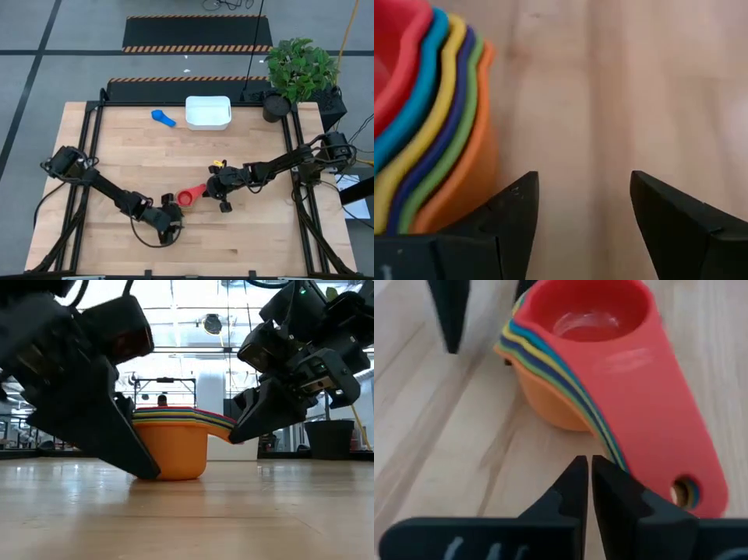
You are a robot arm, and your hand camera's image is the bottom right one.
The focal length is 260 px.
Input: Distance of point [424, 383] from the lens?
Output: 7.4 in.
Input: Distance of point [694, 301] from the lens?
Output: 8.7 in.
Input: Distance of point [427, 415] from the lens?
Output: 6.8 in.
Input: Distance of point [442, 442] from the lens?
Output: 6.3 in.
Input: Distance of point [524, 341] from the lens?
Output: 4.6 in.
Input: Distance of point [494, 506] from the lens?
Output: 5.4 in.
